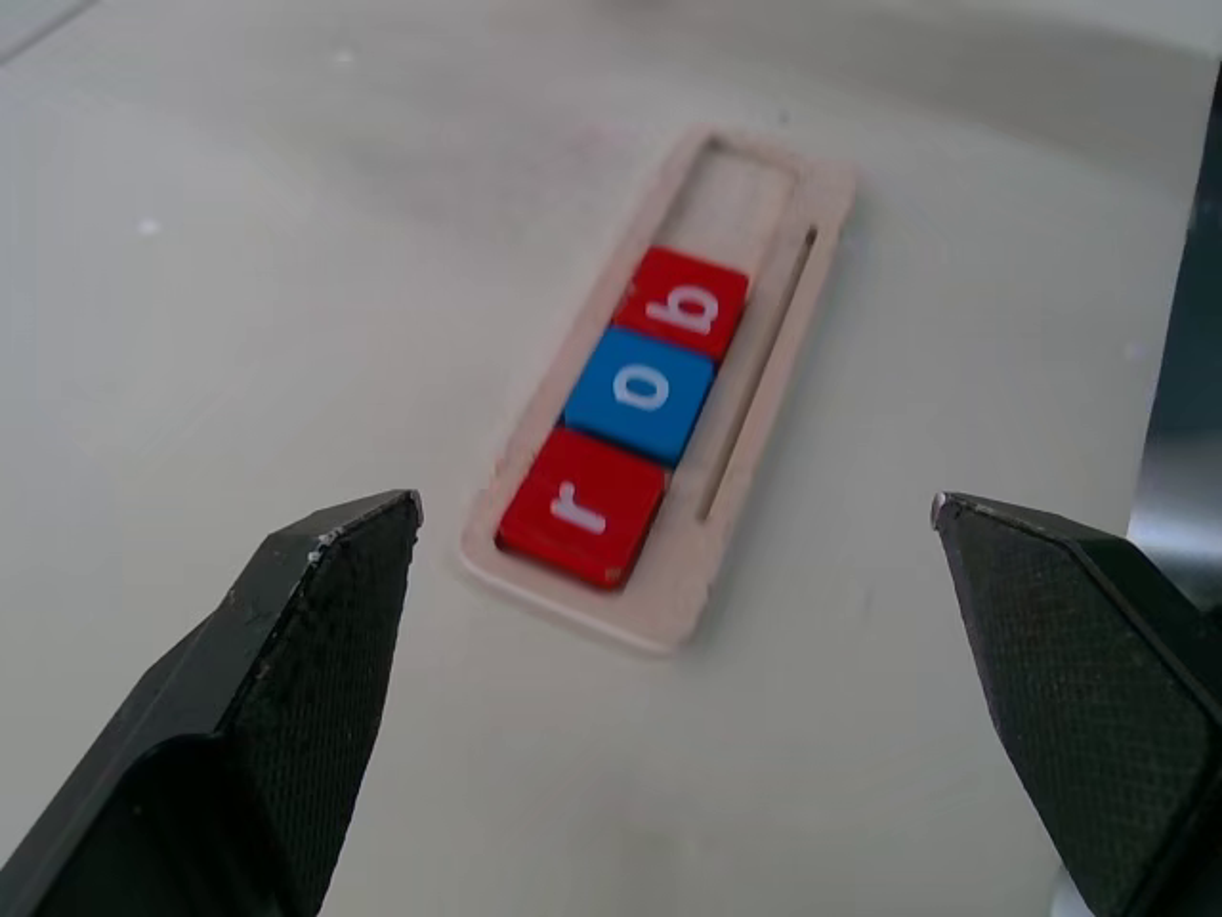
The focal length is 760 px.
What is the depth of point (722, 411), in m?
0.19
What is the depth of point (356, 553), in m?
0.08
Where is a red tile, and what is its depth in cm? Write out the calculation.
Pixel: (583, 507)
Endpoints: (522, 484), (646, 534)
Apparent span = sqrt((646 - 522)^2 + (534 - 484)^2) = 134 px
Real span ≈ 3.1 cm
Depth = focal length * real span / apparent span = 760 * 3.1 / 134 = 17.6 cm
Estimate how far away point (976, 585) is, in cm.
9.2
